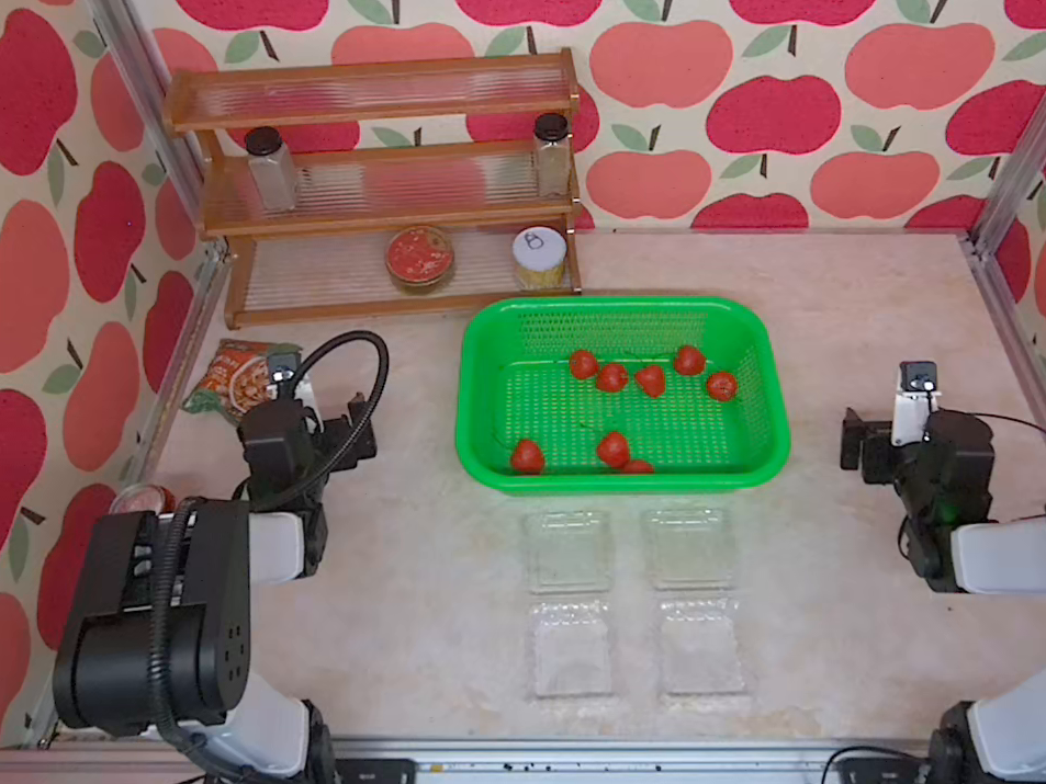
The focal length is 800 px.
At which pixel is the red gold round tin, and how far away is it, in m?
(419, 259), 1.138 m
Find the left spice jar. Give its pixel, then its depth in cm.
(267, 149), 98.4 cm
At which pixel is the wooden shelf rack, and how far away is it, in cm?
(334, 190), 116.8 cm
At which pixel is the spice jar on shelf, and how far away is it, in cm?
(552, 143), 100.2 cm
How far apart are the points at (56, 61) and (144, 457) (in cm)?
49.2
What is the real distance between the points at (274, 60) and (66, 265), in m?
0.360
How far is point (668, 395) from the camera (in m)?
1.043
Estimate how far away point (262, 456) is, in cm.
73.4
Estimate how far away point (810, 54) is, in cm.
105.5
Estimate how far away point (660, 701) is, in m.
0.805
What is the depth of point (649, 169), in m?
1.188
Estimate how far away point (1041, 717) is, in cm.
57.8
